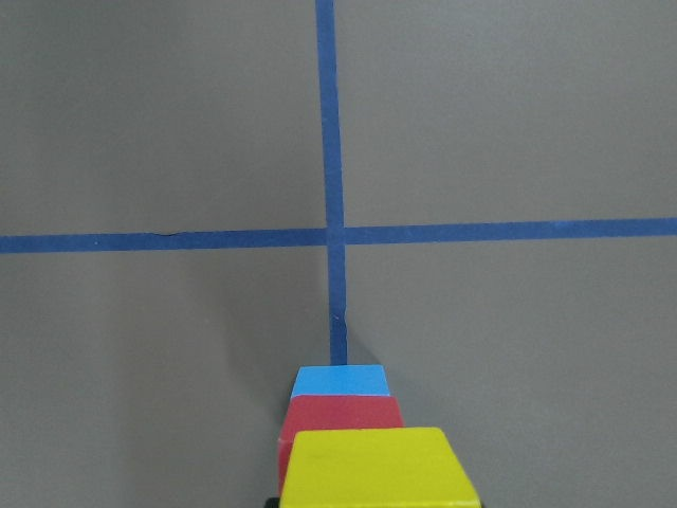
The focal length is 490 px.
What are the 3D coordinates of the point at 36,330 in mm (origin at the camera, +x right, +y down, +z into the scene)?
(-177, 44, 287)

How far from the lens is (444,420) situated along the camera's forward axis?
0.286 metres

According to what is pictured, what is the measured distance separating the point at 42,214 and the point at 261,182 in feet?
0.418

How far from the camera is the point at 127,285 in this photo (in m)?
0.283

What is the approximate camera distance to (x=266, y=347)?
0.284 metres

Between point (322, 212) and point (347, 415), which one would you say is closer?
point (347, 415)

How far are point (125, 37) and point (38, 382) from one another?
20.5 centimetres

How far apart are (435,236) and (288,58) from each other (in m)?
0.128

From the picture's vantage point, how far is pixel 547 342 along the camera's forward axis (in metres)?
0.281

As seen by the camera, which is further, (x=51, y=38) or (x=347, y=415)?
(x=51, y=38)

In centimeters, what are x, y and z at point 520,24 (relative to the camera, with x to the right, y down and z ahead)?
(9.9, -12.6, 26.6)

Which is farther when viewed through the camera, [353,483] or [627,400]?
[627,400]

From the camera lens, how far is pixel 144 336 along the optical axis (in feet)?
0.937

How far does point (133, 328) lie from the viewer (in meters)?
0.285

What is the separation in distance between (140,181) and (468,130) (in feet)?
0.611

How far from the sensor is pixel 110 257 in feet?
0.926

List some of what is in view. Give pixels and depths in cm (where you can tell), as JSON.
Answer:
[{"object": "yellow block", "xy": [371, 466], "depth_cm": 14.5}, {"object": "red block", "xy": [341, 411], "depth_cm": 21.8}, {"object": "blue block", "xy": [339, 379]}]

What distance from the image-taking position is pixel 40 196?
0.919 ft
